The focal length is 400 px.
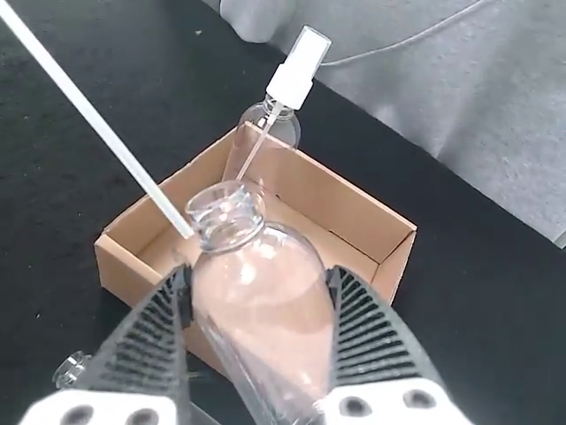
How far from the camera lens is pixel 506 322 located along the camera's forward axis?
318 mm

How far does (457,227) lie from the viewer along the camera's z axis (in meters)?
0.37

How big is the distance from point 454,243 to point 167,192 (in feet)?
0.82

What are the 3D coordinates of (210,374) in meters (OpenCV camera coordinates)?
(-0.038, 0.095, 0.230)

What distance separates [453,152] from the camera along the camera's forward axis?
0.42 m

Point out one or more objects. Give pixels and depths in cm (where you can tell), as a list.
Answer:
- cardboard box (354, 208): 29.4 cm
- clear open bottle (257, 302)
- grey cloth (424, 80): 38.1 cm

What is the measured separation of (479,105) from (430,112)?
0.04 m

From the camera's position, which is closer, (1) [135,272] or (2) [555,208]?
(1) [135,272]

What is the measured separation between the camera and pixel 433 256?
33.9 centimetres

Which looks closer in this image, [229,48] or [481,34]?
[481,34]

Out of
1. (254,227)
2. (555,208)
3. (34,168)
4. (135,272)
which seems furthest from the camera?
(555,208)

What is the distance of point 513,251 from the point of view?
0.37 meters

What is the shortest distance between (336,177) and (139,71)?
0.701 feet

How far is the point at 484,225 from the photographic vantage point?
1.257 ft

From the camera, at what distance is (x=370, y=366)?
8.6 cm

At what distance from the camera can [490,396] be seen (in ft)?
0.90

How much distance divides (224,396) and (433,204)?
0.26m

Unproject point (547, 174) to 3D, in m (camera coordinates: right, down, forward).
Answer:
(0.259, -0.032, 0.386)
